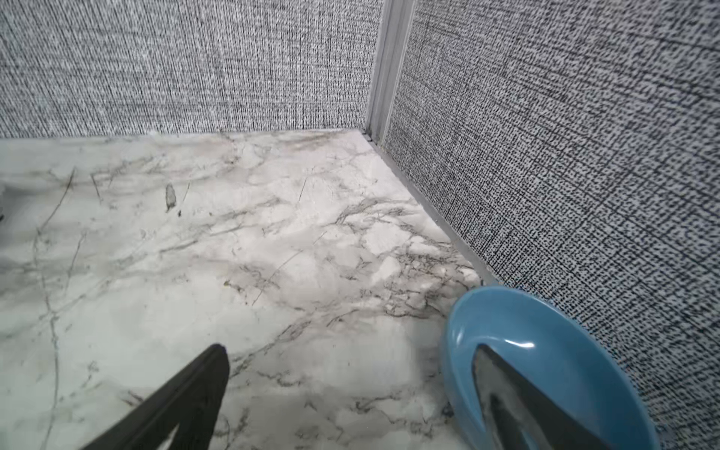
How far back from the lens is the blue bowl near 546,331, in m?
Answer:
0.202
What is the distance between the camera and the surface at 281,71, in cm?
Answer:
37.9
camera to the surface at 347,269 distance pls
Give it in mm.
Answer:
246
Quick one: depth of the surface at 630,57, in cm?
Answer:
19.7
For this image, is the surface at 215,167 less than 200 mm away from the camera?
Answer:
no
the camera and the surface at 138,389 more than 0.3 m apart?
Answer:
no
